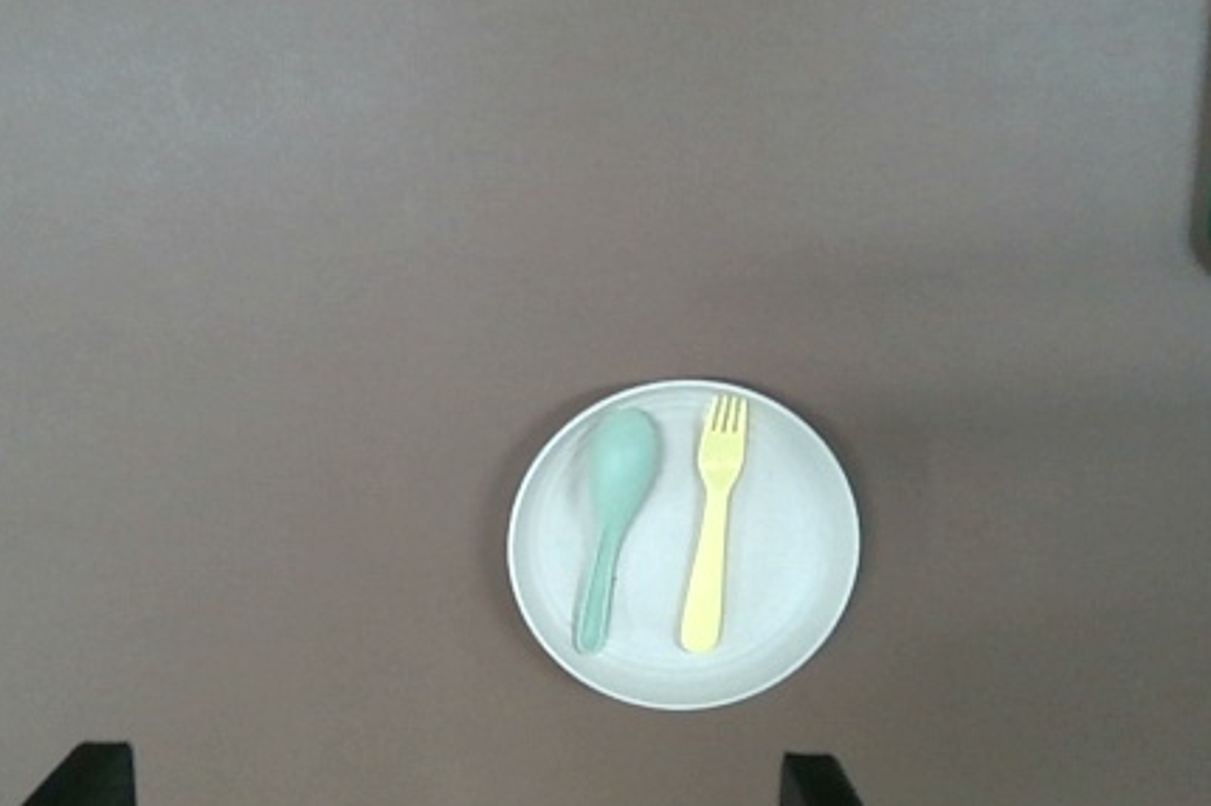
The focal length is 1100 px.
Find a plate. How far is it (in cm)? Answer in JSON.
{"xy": [792, 528], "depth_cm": 64.1}
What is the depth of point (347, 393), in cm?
63.0
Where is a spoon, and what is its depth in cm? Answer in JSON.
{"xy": [623, 443], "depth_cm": 61.8}
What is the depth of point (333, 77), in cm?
59.2
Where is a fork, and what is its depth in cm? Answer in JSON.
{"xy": [725, 429], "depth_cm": 62.4}
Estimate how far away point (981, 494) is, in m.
0.637
